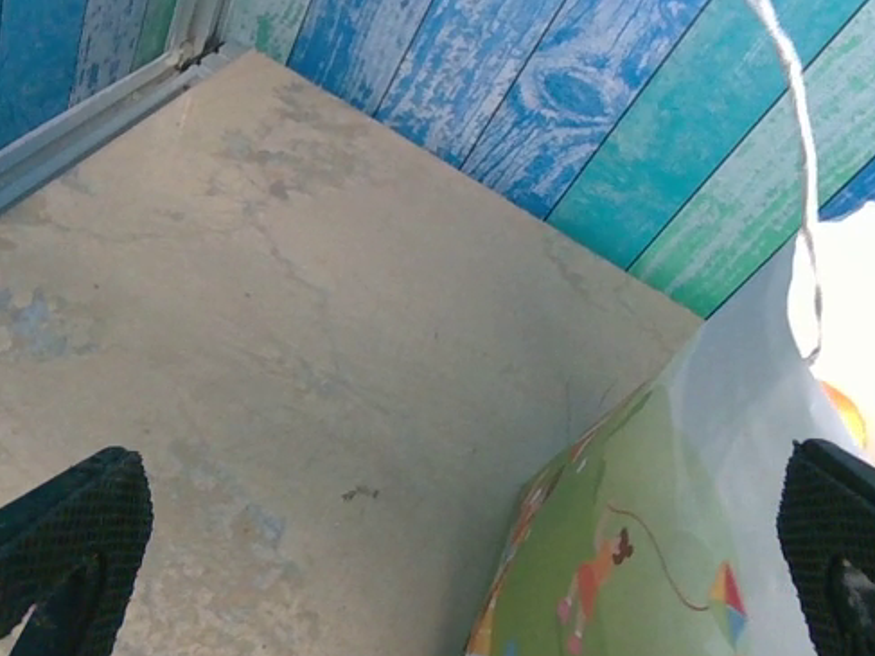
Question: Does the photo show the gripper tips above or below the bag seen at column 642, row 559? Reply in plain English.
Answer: In the photo, the gripper tips are above the bag seen at column 642, row 559.

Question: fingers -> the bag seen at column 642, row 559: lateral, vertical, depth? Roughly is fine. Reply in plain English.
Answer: Roughly 2 in right, 4 in down and 3 in forward.

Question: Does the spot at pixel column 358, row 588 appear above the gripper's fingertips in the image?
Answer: No.

